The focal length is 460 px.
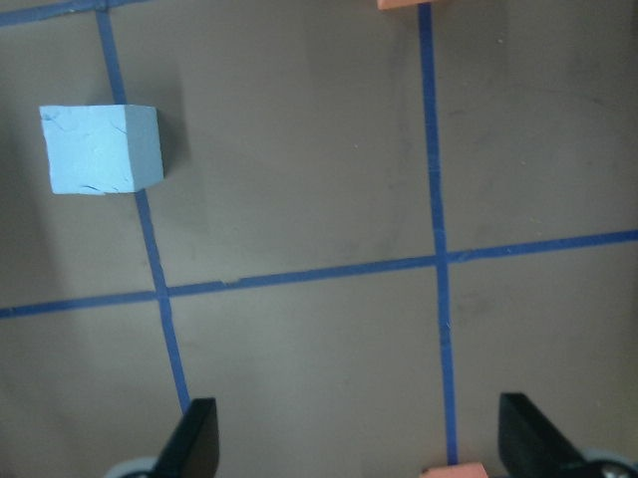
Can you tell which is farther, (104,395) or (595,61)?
(104,395)

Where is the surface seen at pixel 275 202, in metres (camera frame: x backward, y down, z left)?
(-0.382, -0.031, 0.037)

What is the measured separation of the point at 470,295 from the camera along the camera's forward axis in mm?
400

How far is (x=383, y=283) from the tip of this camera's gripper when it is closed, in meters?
0.24

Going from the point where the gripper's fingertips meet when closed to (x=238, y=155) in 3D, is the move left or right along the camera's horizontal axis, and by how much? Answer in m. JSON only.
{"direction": "left", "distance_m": 0.078}

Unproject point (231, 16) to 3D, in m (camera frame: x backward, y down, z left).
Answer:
(-0.346, -0.168, 0.066)

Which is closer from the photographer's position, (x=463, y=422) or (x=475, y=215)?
(x=475, y=215)

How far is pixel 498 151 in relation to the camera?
0.37 metres

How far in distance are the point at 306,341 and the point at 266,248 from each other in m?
0.09

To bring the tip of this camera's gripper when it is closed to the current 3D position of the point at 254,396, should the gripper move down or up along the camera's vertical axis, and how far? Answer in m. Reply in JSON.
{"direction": "down", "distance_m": 0.088}

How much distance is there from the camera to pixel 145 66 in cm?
35.6

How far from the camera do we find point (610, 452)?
43.9cm

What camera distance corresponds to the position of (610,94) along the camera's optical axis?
355mm

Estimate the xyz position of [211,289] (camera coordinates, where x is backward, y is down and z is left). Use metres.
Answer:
(-0.404, 0.042, 0.095)

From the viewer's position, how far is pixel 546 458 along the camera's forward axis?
11.3 centimetres

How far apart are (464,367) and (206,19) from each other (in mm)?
362

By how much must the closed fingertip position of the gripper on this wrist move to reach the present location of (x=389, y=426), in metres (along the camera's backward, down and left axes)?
(-0.276, 0.118, -0.053)

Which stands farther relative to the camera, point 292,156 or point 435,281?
point 435,281

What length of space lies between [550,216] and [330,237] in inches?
7.17

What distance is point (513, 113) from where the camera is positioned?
36.0cm

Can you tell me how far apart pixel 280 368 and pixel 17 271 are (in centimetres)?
24.7

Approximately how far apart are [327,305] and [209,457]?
0.27 metres

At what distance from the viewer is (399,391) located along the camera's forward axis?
16.78 inches

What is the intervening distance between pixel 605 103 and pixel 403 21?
0.17 m

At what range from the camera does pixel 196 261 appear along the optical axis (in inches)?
15.66
